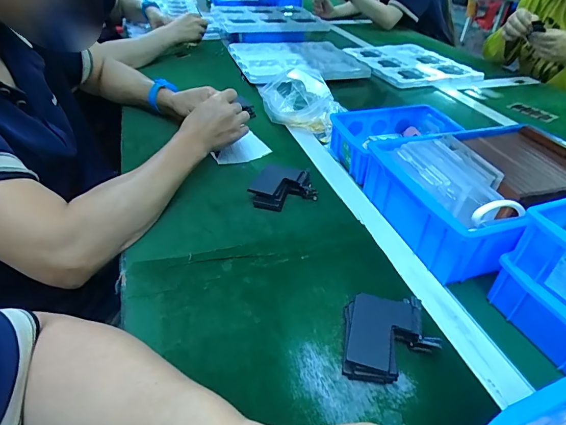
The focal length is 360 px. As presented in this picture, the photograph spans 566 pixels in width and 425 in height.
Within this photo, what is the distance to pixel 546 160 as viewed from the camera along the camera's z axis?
2.628 ft

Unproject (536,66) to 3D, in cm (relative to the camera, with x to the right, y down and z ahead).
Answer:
(81.1, -46.6, 116.3)

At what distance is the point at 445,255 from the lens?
39.7cm

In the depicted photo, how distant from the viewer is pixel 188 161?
493 millimetres

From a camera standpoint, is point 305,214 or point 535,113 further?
point 535,113

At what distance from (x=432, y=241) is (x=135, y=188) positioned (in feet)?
1.14

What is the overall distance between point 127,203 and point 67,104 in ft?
1.32

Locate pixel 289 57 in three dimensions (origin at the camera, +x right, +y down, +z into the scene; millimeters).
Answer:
(19, -419, 984)

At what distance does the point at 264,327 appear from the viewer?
13.96 inches

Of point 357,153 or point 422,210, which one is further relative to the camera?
point 357,153

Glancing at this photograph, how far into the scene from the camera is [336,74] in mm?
932

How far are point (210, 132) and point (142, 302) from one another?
0.875 feet

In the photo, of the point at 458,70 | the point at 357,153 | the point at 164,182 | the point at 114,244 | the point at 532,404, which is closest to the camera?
the point at 532,404

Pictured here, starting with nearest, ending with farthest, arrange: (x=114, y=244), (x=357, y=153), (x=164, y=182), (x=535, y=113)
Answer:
(x=114, y=244), (x=164, y=182), (x=357, y=153), (x=535, y=113)

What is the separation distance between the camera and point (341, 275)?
413 millimetres

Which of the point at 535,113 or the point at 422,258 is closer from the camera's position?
the point at 422,258

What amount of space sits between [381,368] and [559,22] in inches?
54.73

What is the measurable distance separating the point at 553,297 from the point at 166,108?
64.1 cm

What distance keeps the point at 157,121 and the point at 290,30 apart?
69.3 cm

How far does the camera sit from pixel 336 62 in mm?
1013

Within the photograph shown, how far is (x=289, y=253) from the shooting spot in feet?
1.43

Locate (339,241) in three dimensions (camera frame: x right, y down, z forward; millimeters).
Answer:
(71, 36, 455)

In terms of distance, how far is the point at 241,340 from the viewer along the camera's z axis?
34.0 centimetres
